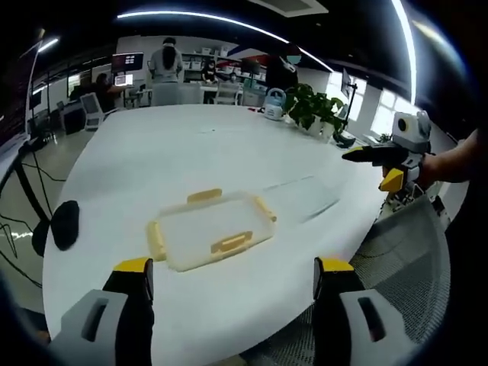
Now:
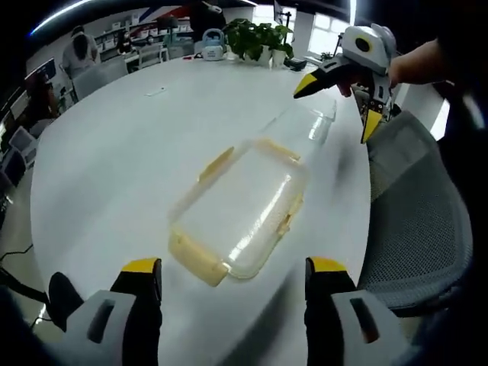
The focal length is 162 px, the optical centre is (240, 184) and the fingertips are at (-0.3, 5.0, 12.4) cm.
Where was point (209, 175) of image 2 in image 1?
[195, 201]
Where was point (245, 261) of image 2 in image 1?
[181, 260]
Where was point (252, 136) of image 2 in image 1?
[250, 191]
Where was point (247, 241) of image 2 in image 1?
[191, 250]
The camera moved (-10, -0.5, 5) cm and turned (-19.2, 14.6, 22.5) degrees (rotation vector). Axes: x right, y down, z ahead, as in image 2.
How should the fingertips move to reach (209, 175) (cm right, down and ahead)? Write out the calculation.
Match in image 1: (195, 201)
Lens distortion: small
Corrected for the turn = (195, 201) rotated by (19.2, -14.6, -22.5) degrees = (147, 173)
Parallax in x = 147 - 209 = -62 px
Pixels from centre = 147 - 240 = -93 px
Depth = (focal length * move right - pixels from centre * move ahead) / parallax = (162 * (-10) - (-93) * 5) / (-62) = (-1620 - (-465)) / (-62) = -1155 / (-62) = 18.6 cm
Right of the camera = (x - centre x) * depth / focal length = (209 - 240) * 18.6 / 162 = -3.6 cm
Down from the camera = (y - centre y) * depth / focal length = (175 - 184) * 18.6 / 162 = -1.0 cm
Offset = (right, down, depth) - fingertips = (-3.6, -1.0, 18.6) - (-0.3, 5.0, 12.4) = (-3.3, -6.0, 6.2) cm
Between the fingers? no
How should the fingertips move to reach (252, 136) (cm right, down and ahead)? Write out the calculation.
Match in image 1: (250, 191)
Lens distortion: small
Corrected for the turn = (250, 191) rotated by (19.2, -14.6, -22.5) degrees = (199, 140)
Parallax in x = 199 - 252 = -53 px
Pixels from centre = 199 - 240 = -41 px
Depth = (focal length * move right - pixels from centre * move ahead) / parallax = (162 * (-10) - (-41) * 5) / (-53) = (-1620 - (-205)) / (-53) = -1415 / (-53) = 26.7 cm
Right of the camera ≈ 2.1 cm
Down from the camera ≈ -8.1 cm
Offset = (right, down, depth) - fingertips = (2.1, -8.1, 26.7) - (-0.3, 5.0, 12.4) = (2.4, -13.1, 14.3) cm
Between the fingers? no
